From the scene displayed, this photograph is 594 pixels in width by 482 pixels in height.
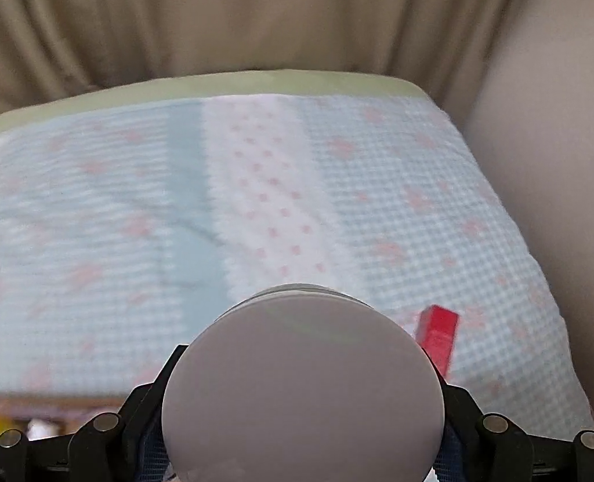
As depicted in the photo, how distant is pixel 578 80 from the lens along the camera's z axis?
1.509 feet

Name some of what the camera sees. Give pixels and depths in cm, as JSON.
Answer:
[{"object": "round white lid", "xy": [302, 417], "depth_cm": 6.6}, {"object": "small red block", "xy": [438, 333], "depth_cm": 38.6}, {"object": "blue checked blanket", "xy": [70, 232], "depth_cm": 43.5}]

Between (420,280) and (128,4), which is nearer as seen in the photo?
(420,280)

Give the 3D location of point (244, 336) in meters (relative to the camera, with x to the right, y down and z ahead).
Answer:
(-0.010, 0.019, 0.069)

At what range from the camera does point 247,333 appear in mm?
69

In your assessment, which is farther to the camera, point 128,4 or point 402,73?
point 402,73

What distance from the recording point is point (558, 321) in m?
0.449

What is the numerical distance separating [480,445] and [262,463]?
1.98 inches

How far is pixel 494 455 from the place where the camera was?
0.058m

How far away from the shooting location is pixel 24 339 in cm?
35.0

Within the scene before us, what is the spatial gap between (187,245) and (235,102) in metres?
0.294

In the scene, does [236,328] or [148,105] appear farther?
[148,105]

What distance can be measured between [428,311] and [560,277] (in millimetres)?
408

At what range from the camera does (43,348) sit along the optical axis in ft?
1.149

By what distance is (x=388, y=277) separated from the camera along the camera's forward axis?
0.460 metres

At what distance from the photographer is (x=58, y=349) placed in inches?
13.96

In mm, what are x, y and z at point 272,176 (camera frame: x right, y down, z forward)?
(-35, -95, 522)

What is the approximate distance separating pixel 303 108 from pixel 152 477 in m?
0.618
